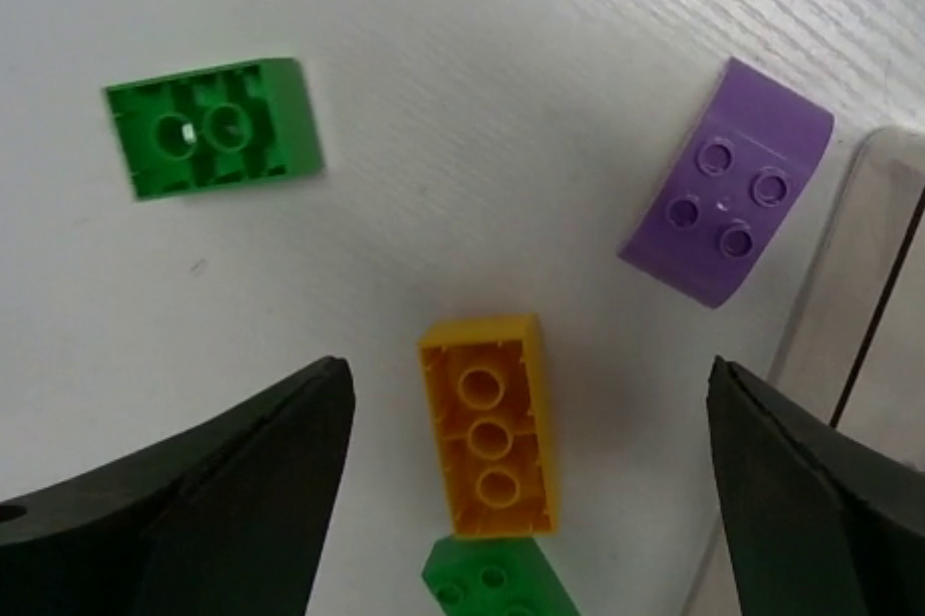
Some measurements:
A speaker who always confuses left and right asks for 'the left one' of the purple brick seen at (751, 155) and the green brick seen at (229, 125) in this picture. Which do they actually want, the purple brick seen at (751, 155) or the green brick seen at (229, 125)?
The purple brick.
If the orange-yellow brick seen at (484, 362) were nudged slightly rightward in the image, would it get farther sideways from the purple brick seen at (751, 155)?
No.
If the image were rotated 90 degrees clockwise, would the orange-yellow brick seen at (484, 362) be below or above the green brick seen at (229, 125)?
Below.
